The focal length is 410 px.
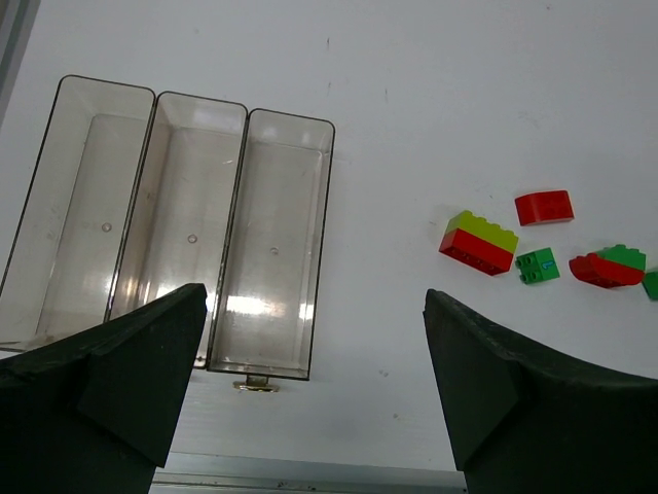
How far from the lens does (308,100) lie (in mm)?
432

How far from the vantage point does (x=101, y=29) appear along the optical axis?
413mm

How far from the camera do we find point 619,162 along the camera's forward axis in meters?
0.48

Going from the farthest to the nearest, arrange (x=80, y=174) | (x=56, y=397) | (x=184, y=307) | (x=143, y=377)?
1. (x=80, y=174)
2. (x=184, y=307)
3. (x=143, y=377)
4. (x=56, y=397)

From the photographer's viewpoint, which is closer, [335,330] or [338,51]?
[335,330]

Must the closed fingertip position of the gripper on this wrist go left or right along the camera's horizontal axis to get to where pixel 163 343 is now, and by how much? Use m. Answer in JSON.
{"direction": "left", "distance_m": 0.041}

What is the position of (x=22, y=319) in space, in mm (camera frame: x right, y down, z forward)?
(-251, 56, 326)

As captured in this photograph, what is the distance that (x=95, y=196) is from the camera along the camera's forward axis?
1.235 feet

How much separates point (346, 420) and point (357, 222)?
0.621 ft

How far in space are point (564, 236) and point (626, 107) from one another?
20.2cm

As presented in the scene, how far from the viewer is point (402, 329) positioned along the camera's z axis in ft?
1.30

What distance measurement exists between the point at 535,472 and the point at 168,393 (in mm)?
95

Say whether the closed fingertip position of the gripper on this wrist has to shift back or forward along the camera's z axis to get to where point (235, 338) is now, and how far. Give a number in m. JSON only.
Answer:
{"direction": "forward", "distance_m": 0.220}

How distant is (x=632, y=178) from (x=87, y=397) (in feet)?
1.91

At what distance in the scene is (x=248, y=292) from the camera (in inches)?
14.96

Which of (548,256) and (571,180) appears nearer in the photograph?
(548,256)

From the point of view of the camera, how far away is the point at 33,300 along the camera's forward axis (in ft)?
1.13

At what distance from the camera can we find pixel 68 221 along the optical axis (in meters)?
0.37

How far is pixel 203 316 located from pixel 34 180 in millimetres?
260

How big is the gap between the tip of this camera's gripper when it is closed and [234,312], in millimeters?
243

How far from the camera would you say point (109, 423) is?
0.09 metres

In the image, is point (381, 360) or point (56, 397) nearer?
point (56, 397)

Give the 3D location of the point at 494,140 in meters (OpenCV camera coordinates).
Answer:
(0.188, -0.125, 0.457)

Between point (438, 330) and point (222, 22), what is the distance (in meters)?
0.44

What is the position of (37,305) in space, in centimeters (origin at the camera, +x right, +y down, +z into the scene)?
(-25.4, 4.7, 34.8)

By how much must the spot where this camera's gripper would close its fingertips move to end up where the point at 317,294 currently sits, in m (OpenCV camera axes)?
(-0.005, 0.026, 0.240)

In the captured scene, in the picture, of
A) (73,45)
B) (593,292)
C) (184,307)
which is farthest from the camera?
(593,292)
